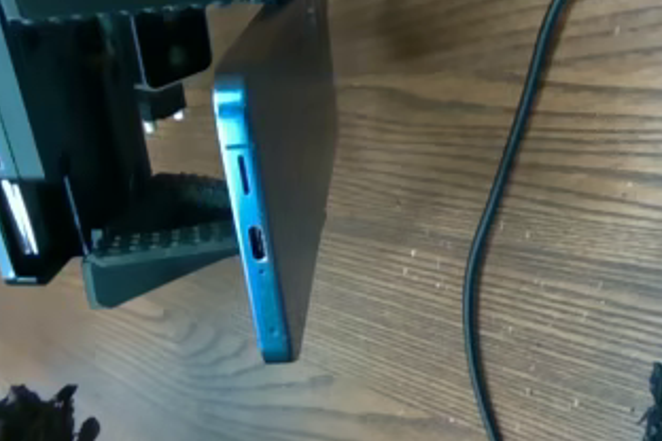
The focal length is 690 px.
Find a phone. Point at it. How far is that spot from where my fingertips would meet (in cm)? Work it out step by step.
Where the fingertips would meet: at (359, 432), depth ≈ 9.5 cm
Phone: at (274, 73), depth ≈ 16.4 cm
Forward = object depth - fingertip depth = 16.4 - 9.5 = 6.9 cm
Right of the fingertips ≈ -2.0 cm
Down from the fingertips ≈ -6.0 cm
Distance = sqrt(forward^2 + right^2 + down^2) = sqrt(6.9^2 + (-2.0)^2 + (-6.0)^2) = 9.4 cm
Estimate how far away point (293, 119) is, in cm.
18.3
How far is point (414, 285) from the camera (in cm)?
33.4
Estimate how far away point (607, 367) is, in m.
0.27
